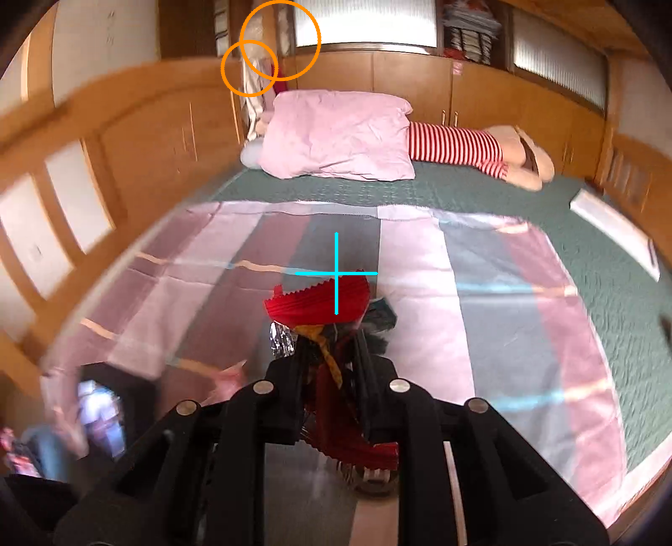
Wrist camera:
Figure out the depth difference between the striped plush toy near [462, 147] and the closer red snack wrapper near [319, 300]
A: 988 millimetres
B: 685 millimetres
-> B
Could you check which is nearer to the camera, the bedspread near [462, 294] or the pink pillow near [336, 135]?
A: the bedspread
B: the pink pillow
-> A
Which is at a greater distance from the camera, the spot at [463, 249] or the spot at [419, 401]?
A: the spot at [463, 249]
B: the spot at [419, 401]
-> A
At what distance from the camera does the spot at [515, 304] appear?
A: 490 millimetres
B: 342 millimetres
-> B
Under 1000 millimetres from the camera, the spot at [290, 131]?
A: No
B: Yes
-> B
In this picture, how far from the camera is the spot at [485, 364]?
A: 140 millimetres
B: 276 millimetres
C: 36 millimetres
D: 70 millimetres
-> B
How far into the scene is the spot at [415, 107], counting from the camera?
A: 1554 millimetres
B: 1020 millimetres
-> B
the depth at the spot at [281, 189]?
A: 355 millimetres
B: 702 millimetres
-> B
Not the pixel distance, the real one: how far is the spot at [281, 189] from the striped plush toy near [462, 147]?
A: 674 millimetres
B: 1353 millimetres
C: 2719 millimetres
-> A
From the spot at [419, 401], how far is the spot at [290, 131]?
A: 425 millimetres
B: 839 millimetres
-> B
